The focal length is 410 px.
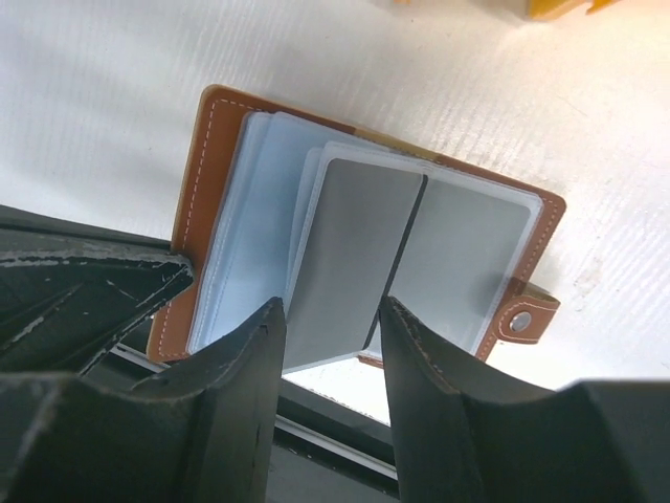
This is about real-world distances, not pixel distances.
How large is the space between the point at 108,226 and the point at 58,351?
99mm

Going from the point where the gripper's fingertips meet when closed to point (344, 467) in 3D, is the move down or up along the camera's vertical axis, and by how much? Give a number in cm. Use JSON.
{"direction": "down", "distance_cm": 10.1}

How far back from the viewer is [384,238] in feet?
0.537

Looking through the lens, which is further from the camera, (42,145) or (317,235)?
(42,145)

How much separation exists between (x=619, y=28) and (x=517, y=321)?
11.7cm

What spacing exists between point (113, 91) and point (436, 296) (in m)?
0.166

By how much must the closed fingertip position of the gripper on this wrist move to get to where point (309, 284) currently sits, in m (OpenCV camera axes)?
(-0.009, -0.007, 0.003)

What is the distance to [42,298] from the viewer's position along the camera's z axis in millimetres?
103

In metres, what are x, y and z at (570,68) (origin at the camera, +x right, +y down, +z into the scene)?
(0.091, -0.073, 0.157)

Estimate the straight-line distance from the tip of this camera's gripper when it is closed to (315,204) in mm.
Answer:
37

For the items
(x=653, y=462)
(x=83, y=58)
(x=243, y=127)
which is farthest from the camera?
(x=83, y=58)

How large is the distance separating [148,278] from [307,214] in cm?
5.5

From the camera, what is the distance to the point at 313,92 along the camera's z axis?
0.554ft

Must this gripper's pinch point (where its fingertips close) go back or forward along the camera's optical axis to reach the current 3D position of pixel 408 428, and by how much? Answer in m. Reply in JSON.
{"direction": "back", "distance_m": 0.062}

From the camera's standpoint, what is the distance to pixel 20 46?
0.174 m

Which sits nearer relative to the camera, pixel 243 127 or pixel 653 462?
pixel 653 462

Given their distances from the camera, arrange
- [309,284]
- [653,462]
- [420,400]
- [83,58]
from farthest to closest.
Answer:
[83,58], [309,284], [420,400], [653,462]

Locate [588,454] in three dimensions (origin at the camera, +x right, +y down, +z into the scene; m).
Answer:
(0.020, 0.016, 0.032)

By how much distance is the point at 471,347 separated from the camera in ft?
0.618

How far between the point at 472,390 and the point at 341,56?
142 millimetres

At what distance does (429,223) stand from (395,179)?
0.086ft

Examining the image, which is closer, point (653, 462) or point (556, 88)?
point (653, 462)

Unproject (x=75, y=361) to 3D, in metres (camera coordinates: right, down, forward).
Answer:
(-0.074, 0.030, 0.116)

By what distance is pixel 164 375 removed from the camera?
7.8 cm

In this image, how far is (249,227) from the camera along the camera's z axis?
0.141 metres

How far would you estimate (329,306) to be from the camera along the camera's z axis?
162 mm

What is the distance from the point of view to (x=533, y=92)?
0.161 m
